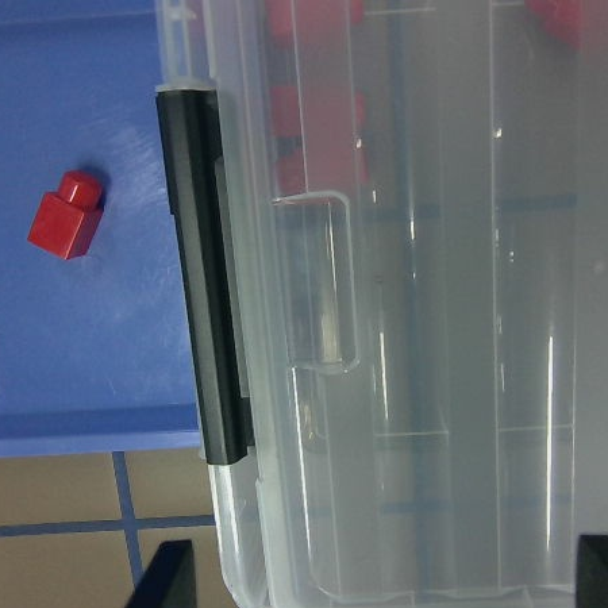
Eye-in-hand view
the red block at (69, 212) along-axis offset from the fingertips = 276 millimetres.
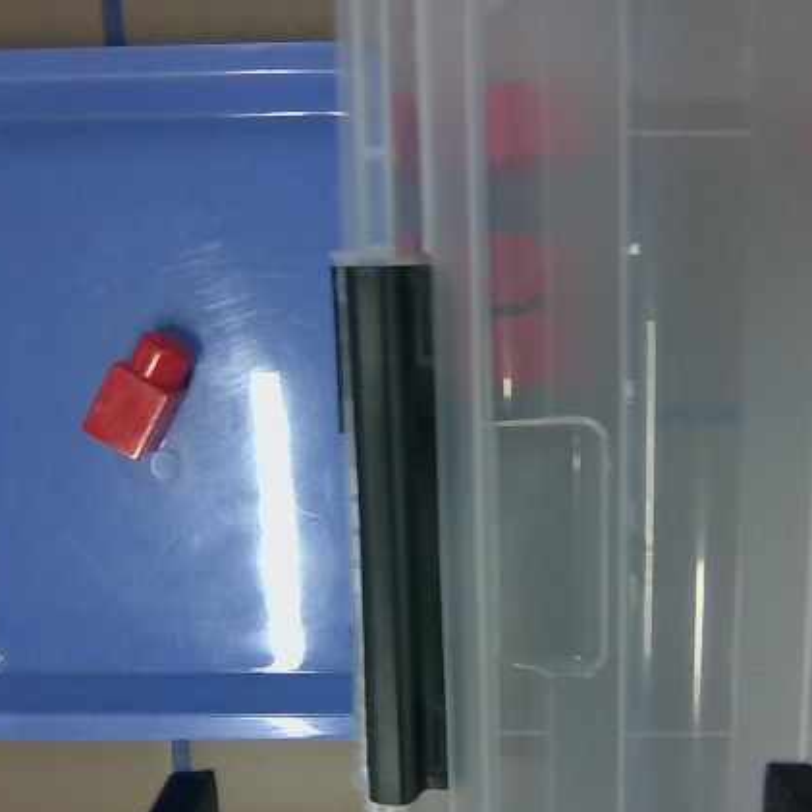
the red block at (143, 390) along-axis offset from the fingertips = 265 millimetres.
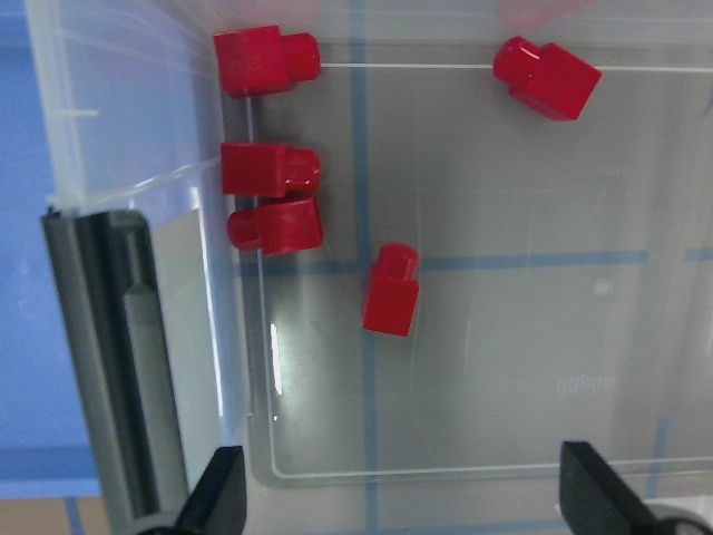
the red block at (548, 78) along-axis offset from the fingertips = 160 millimetres.
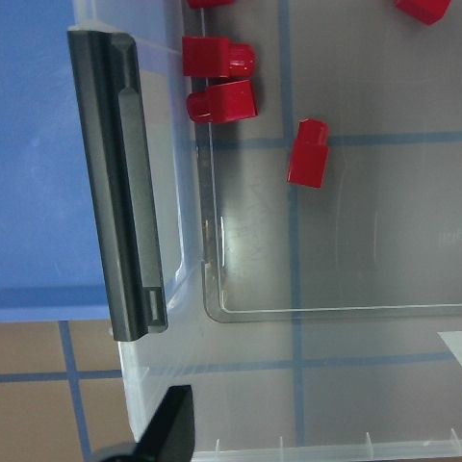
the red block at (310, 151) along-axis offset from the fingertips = 234 millimetres.
